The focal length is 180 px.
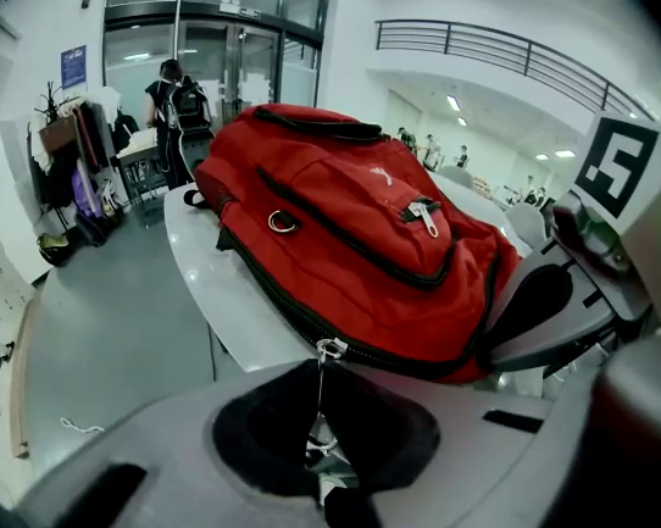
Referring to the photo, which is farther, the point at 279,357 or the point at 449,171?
the point at 449,171

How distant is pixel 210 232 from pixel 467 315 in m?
0.276

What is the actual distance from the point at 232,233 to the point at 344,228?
106 millimetres

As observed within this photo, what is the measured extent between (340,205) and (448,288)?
0.376 feet

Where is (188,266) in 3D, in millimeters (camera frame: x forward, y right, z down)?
(158, -144, 1)

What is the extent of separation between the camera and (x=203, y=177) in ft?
0.682

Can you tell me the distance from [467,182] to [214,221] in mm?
1587

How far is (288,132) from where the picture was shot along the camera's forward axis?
0.568ft

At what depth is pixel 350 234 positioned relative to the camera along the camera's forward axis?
0.157 metres

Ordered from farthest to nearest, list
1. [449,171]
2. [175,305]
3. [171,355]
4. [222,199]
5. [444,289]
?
[449,171]
[175,305]
[171,355]
[222,199]
[444,289]

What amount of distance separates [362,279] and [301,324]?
0.060 m

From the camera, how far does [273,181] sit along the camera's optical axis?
0.173 metres

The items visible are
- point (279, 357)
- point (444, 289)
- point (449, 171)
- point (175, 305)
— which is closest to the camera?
point (279, 357)

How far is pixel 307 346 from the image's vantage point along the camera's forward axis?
0.122m

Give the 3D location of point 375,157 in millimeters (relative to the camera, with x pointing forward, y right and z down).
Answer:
(247, 66, -155)

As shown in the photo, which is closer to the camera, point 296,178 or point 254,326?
point 254,326

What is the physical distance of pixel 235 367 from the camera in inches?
28.47

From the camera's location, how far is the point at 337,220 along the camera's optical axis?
15.7cm

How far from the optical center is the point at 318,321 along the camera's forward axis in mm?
124

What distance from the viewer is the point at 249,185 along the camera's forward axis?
7.09 inches

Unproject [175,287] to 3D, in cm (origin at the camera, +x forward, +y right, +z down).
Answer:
(99.1, -103.4, 14.7)

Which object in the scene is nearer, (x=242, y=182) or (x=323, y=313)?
(x=323, y=313)

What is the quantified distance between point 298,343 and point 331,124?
0.758ft
